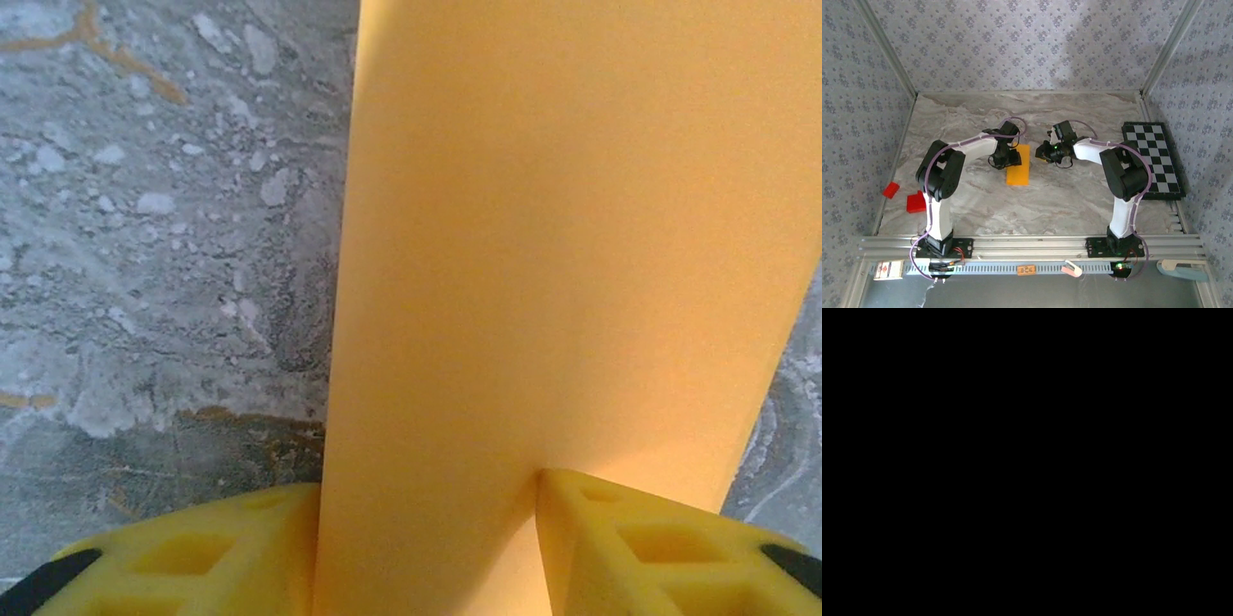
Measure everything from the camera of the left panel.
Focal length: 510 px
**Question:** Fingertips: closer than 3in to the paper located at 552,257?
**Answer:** yep

